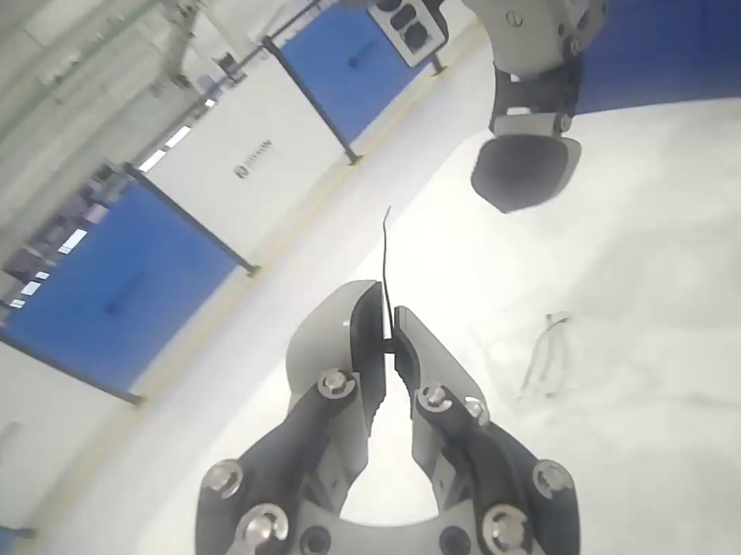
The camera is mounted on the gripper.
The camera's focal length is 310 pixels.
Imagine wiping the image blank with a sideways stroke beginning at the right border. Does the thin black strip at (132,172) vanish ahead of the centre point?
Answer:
No.
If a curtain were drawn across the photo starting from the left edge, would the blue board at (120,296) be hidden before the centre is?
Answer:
Yes.
